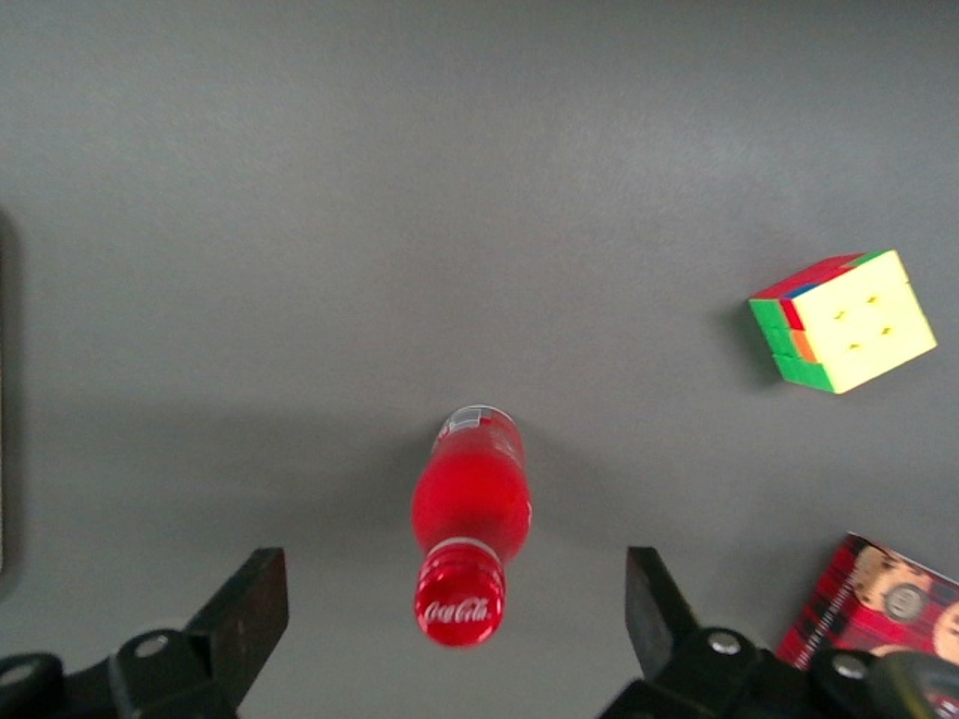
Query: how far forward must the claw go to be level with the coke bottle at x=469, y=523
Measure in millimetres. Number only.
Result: 60
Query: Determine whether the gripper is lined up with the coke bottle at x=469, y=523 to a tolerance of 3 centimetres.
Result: Yes
